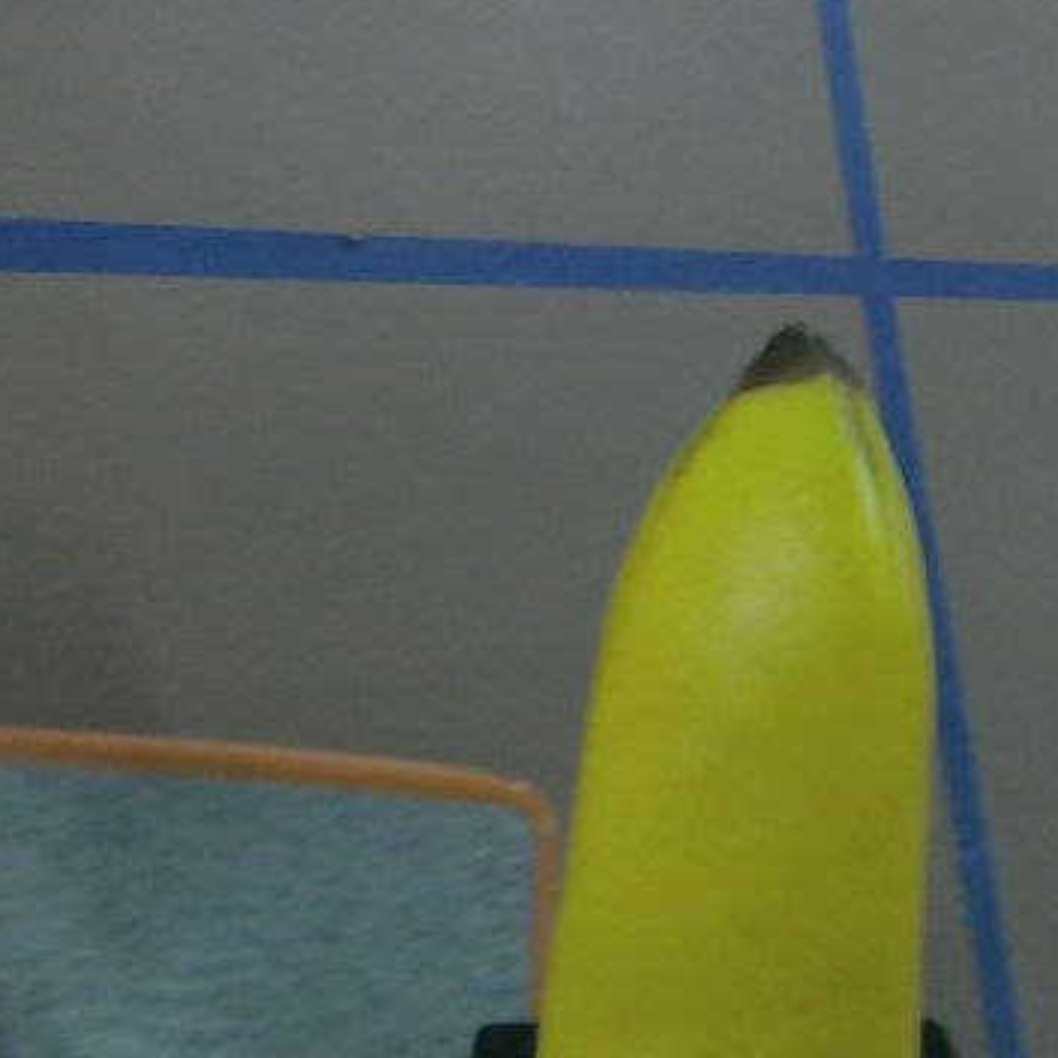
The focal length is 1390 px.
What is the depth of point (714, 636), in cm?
13.9
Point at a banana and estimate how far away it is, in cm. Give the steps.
Location: (708, 756)
Opposite edges: (594, 688), (932, 703)
Size in the image = sqrt((932 - 594)**2 + (703 - 688)**2) = 338 px
Actual size ~ 3.5 cm
Distance = focal length * actual size / size in the image = 1390 * 3.5 / 338 = 14.4 cm
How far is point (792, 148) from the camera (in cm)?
35.0
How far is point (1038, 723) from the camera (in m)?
0.339
